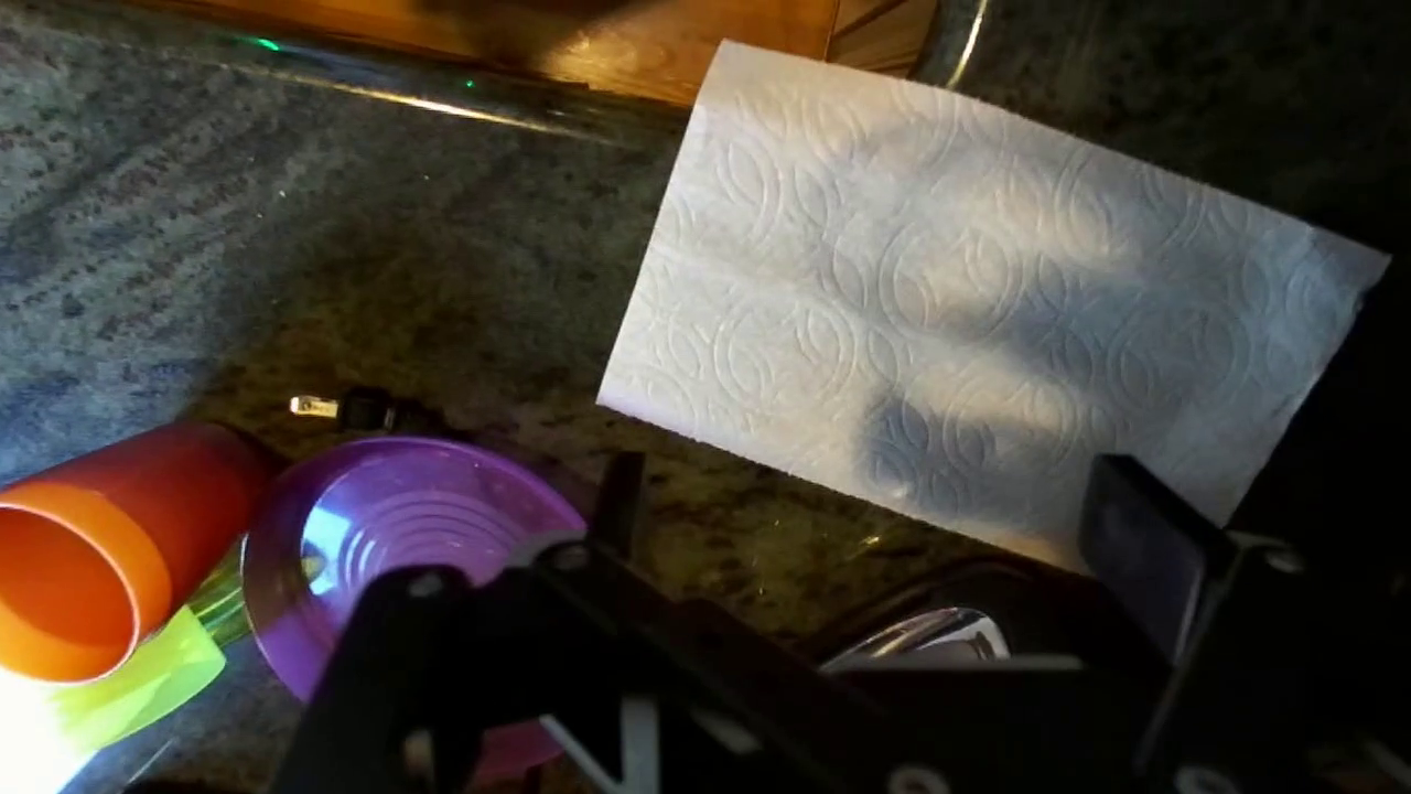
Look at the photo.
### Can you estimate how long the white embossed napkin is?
28 cm.

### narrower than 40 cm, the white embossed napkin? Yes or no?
Yes.

